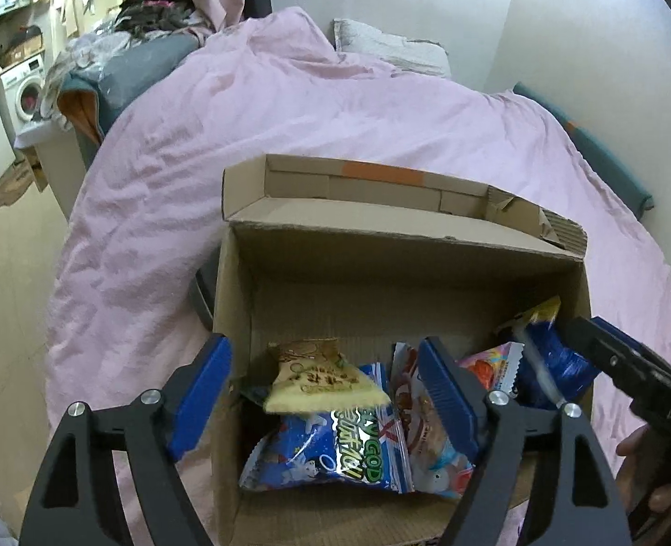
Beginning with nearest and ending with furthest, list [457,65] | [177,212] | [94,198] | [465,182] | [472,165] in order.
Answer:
1. [94,198]
2. [177,212]
3. [465,182]
4. [472,165]
5. [457,65]

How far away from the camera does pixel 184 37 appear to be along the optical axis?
41.5cm

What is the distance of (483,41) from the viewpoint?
3.557 ft

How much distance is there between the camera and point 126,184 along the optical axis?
256mm

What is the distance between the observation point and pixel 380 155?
0.467 m

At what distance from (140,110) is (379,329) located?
382mm

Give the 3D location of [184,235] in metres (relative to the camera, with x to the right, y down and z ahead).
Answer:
(-0.167, -0.041, 0.284)

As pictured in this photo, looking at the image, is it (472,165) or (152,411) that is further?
(472,165)

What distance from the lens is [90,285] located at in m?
0.213

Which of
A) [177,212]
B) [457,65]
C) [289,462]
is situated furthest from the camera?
[457,65]

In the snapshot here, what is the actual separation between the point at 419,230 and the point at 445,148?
0.461 metres

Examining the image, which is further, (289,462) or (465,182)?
(465,182)

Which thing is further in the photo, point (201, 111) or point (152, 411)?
point (201, 111)

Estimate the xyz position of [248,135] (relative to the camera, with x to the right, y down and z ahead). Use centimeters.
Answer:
(-13.3, -21.2, 39.4)

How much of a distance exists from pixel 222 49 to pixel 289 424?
2.082 ft

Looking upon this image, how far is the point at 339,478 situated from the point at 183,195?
1.084 feet

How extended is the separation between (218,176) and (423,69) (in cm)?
125.4

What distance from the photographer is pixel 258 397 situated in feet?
0.596

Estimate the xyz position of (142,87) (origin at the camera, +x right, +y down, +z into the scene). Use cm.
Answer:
(-27.2, -26.1, 27.3)

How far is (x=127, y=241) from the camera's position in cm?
25.4

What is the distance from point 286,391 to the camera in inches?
5.65

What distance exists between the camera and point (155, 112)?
27.9 cm
